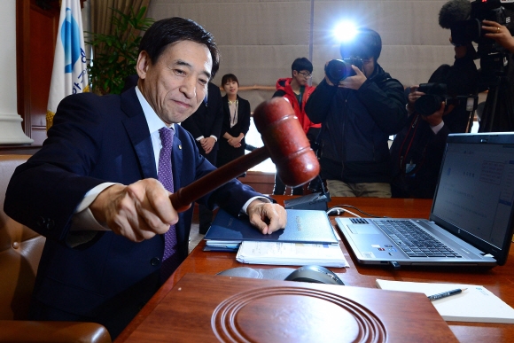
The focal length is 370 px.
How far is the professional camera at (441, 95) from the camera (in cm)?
168.8
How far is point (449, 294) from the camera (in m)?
0.668
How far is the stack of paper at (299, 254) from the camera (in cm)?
84.6
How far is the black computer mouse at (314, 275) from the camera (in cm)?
63.4
